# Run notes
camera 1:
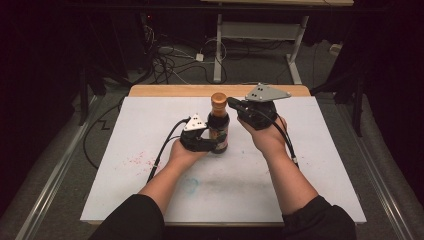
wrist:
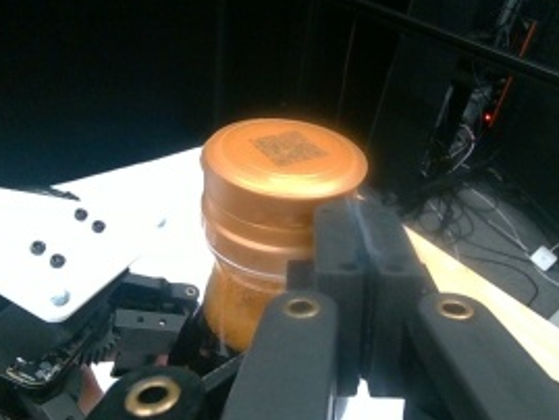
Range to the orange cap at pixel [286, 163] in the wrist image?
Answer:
around 0.101 m
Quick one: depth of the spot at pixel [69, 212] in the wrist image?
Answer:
around 0.156 m
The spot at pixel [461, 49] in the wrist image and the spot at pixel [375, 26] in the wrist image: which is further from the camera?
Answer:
the spot at pixel [375, 26] in the wrist image
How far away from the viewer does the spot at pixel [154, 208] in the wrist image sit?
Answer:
around 0.175 m
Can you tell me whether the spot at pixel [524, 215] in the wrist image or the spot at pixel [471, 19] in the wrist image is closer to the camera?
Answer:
the spot at pixel [471, 19] in the wrist image
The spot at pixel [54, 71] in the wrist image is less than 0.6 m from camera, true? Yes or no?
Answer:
no
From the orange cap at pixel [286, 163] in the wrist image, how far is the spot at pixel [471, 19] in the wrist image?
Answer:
around 1.464 m
